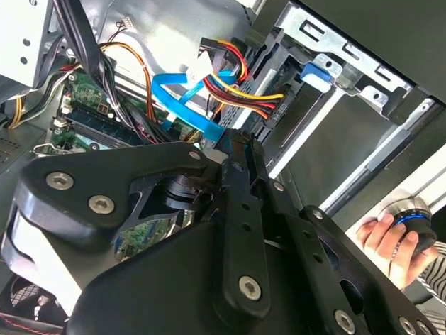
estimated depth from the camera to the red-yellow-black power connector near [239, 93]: 16.5cm.
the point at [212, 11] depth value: 27.5cm.
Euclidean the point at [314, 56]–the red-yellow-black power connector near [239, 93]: 4.5cm.
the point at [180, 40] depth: 28.9cm.
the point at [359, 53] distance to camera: 13.7cm.
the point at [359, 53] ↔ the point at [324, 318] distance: 12.4cm.
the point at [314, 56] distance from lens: 14.9cm.
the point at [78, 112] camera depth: 29.8cm.
